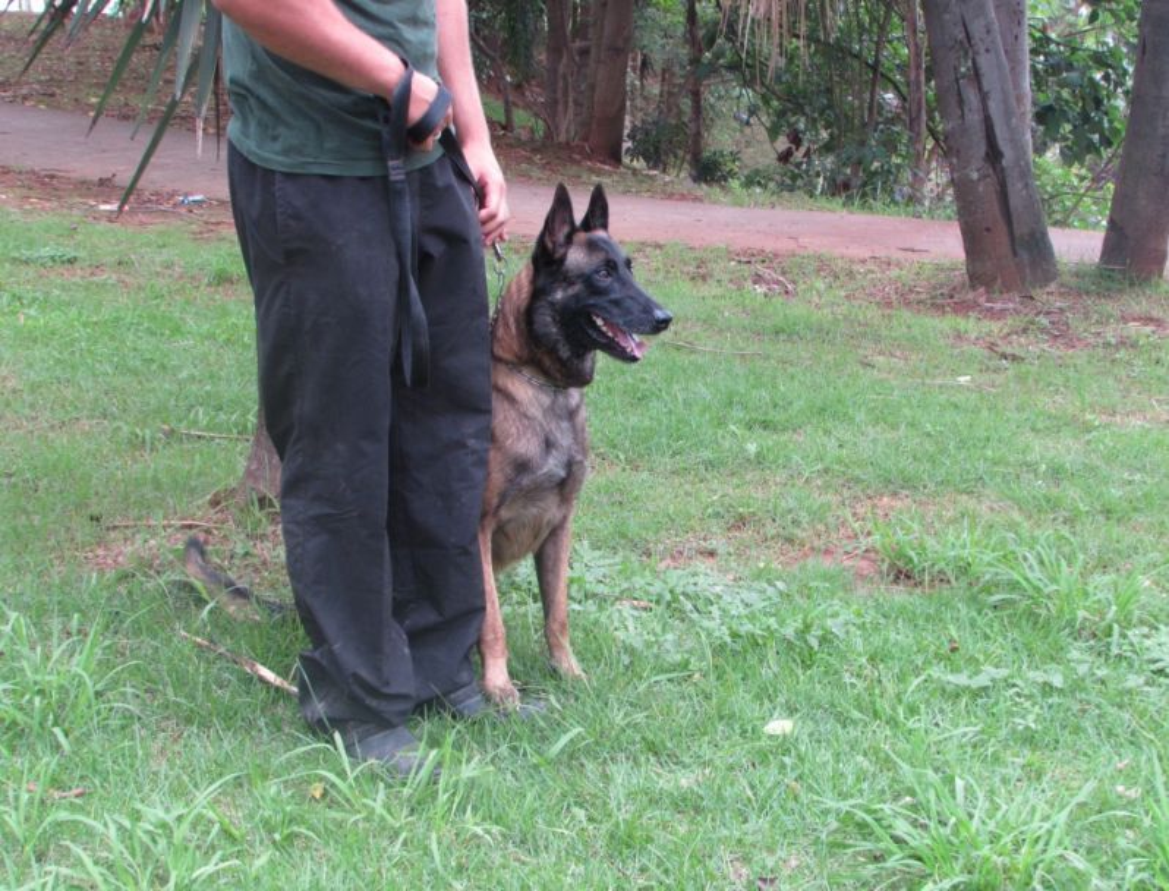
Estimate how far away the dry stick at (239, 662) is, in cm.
309.0
